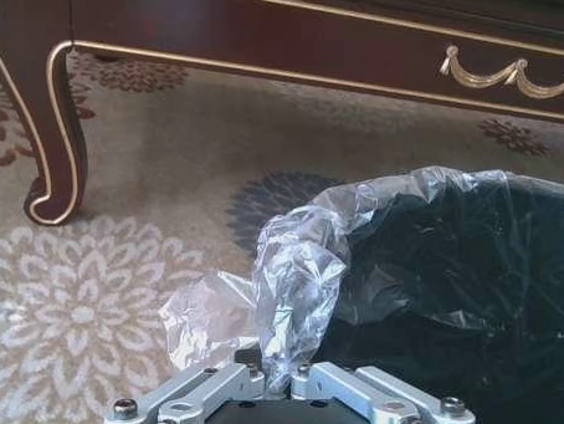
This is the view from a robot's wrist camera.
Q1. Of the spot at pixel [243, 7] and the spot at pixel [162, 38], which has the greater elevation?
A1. the spot at pixel [243, 7]

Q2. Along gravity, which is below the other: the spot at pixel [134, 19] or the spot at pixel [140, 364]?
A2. the spot at pixel [140, 364]

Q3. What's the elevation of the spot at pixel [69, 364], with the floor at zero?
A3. ~0.000 m

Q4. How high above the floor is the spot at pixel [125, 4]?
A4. ~0.372 m

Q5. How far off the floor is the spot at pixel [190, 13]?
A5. ~0.373 m

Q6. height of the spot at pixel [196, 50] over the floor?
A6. ~0.328 m

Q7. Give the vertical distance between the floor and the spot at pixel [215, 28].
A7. ~0.359 m

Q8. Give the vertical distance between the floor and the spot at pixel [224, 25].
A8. ~0.365 m

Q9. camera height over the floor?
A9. ~0.574 m

